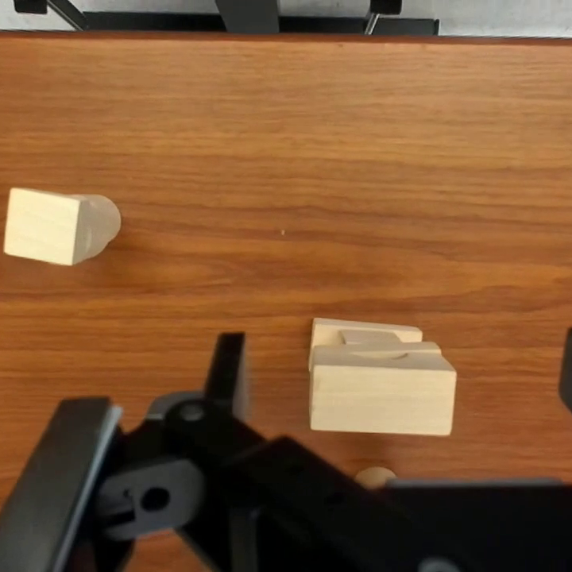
The camera sees the square cuboid at a depth of 259 mm.
The physical width of the square cuboid comes out to 32 mm.
